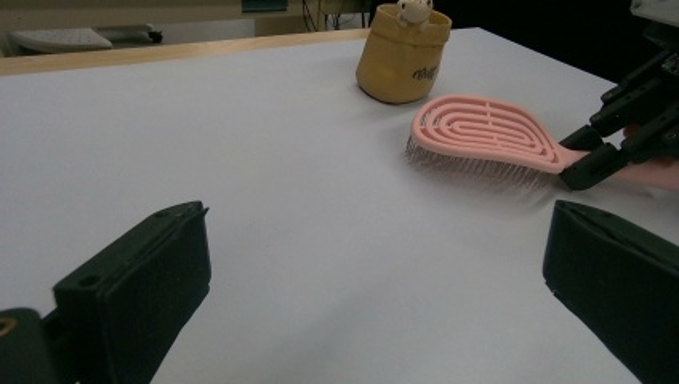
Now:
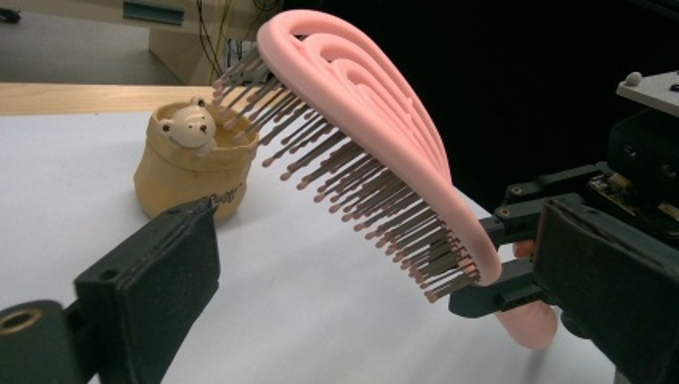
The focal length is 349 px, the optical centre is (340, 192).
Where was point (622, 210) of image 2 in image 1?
out of view
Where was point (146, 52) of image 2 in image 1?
hidden
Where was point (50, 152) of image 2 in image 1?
[290, 67]
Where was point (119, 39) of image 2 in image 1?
[231, 39]
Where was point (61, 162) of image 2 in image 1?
[300, 71]
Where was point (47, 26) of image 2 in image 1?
[179, 40]
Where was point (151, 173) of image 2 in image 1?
[378, 57]
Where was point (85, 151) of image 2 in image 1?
[309, 65]
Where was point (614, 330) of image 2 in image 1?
on the gripper
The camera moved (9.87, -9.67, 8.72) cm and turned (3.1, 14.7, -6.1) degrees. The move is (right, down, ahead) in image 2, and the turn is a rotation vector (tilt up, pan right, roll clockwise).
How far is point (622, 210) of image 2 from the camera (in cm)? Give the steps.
In image 1: out of view, so can't triangulate
Estimated depth: about 17.1 cm
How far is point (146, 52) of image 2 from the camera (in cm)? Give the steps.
In image 1: hidden, so can't triangulate
Estimated depth: about 183.9 cm
